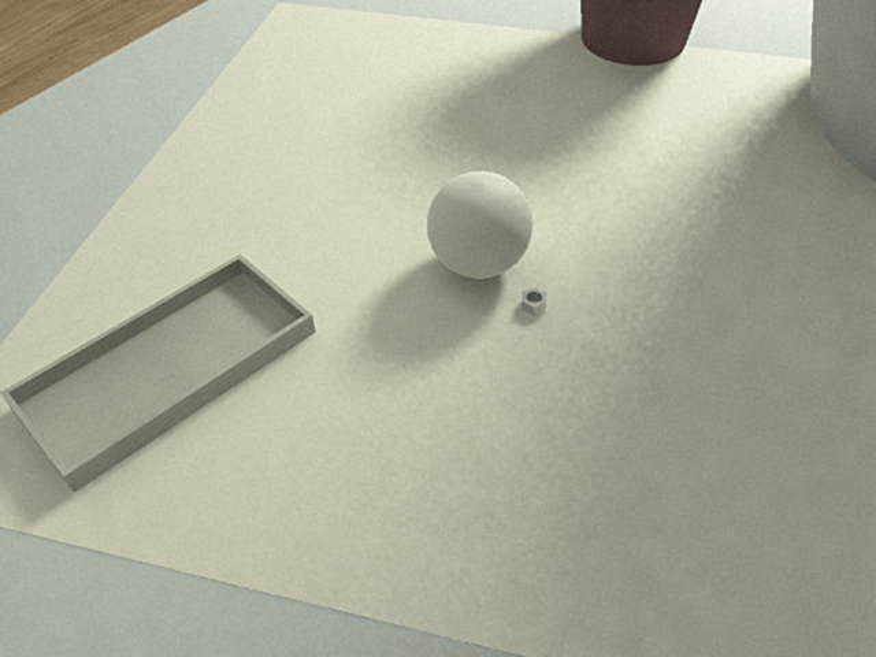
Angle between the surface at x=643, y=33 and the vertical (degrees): 8
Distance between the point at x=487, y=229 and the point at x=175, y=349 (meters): 0.128
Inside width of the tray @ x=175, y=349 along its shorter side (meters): 0.044
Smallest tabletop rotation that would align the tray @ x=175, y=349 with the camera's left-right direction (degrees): 44
